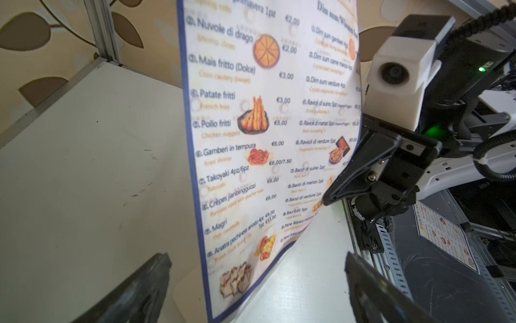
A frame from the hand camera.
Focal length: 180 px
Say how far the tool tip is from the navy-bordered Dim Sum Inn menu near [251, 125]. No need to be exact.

~7 centimetres

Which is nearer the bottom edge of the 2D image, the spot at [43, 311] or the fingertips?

the spot at [43, 311]

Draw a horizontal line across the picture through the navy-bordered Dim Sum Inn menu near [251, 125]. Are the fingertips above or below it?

below

